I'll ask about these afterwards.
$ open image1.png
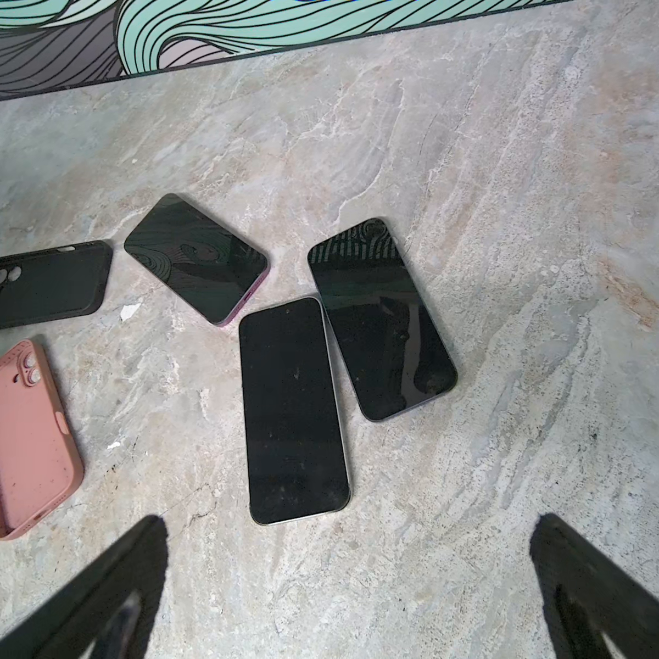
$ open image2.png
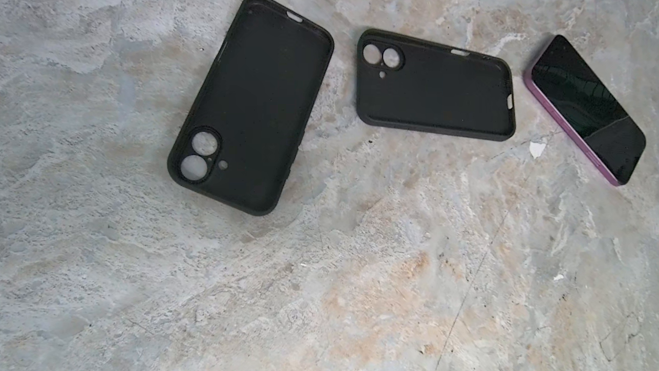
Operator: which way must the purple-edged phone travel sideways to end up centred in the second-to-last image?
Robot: right
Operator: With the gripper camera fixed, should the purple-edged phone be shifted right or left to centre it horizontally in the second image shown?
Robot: left
